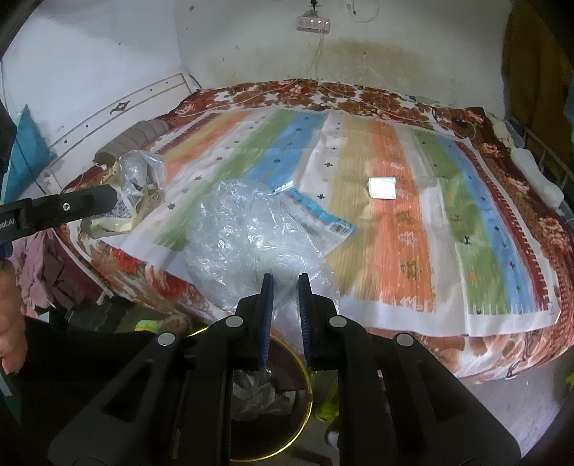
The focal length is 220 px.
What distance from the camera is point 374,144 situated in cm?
63.2

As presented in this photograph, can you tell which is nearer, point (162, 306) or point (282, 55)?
point (162, 306)

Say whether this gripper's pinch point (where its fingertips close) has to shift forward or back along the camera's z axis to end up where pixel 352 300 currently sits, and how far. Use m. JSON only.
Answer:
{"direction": "forward", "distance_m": 0.163}

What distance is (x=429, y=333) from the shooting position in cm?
24.1

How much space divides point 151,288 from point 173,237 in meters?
0.12

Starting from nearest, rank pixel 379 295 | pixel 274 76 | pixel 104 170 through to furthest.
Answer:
pixel 379 295
pixel 104 170
pixel 274 76

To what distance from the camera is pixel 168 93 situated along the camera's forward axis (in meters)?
1.12

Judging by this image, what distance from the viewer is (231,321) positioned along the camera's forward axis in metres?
0.08

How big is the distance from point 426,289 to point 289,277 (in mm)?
290

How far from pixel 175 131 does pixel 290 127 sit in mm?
571

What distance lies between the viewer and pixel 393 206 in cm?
43.6

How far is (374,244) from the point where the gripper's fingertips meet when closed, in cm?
27.7

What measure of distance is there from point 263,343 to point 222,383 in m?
0.02

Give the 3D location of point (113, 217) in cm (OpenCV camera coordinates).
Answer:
(-11.5, -0.7, 11.6)

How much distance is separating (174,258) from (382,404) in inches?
15.65

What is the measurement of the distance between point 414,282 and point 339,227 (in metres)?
0.17

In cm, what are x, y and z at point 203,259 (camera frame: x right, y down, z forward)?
(-5.2, 2.1, 13.4)

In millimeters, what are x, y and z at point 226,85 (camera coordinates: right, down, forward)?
(-400, -968, 1246)

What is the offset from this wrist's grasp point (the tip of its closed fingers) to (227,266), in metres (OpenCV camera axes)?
(-0.036, -0.013, 0.002)

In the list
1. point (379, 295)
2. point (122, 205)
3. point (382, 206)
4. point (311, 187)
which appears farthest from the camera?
point (311, 187)

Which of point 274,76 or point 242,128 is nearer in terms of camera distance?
point 242,128

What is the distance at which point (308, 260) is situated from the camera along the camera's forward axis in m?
0.13

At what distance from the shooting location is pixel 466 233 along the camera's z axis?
35.4cm

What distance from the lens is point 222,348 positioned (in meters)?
0.06

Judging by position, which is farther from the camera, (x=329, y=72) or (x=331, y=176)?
(x=329, y=72)

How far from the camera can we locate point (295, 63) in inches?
40.10

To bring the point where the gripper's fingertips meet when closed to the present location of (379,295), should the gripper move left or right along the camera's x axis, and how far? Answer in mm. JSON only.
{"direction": "right", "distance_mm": 136}
